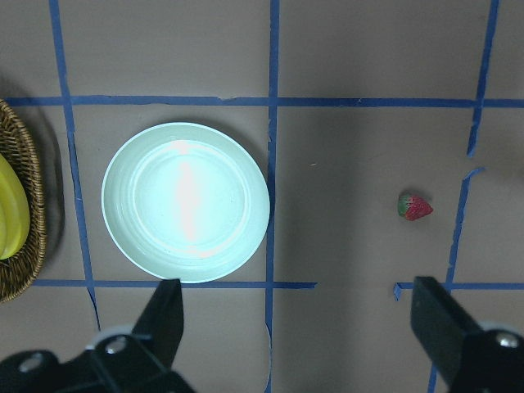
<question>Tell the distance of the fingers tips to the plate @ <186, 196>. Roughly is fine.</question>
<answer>328 mm</answer>
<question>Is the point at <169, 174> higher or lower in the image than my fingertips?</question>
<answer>higher</answer>
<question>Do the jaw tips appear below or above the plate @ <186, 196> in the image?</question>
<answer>below</answer>
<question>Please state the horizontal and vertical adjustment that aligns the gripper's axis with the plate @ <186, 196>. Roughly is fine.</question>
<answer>left by 118 mm and down by 27 mm</answer>
